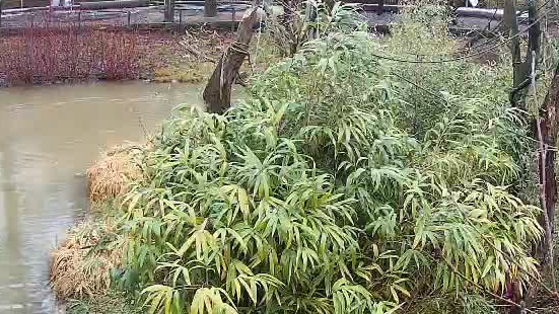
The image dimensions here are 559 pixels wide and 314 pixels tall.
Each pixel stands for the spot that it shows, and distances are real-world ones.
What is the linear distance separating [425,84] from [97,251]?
2.83m

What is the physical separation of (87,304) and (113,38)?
10.2 metres

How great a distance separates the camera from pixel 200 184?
19.7 feet

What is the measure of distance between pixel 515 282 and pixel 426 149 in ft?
3.50

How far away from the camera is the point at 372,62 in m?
6.66

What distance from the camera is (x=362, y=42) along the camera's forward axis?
261 inches

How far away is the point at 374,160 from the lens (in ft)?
20.0

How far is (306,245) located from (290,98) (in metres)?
1.25

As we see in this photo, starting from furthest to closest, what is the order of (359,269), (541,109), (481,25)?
(481,25) → (541,109) → (359,269)

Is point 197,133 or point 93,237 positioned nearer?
point 197,133

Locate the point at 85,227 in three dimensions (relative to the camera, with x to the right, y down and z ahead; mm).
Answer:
(-1697, 630, 9285)

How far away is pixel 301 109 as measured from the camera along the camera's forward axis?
6.37m

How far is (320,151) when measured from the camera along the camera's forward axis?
6401mm

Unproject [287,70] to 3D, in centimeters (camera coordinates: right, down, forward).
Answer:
(6, -55, 657)

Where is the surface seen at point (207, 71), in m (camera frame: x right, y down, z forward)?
(-1.18, -1.43, 17.56)

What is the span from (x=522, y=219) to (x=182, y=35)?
14064mm

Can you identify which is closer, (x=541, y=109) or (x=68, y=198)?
(x=541, y=109)

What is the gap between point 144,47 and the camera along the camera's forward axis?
1871 cm

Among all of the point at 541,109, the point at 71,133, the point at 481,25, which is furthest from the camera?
the point at 481,25

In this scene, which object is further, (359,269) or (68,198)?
(68,198)

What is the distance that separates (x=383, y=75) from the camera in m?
7.00

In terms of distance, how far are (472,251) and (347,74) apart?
4.50ft

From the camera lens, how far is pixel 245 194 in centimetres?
572
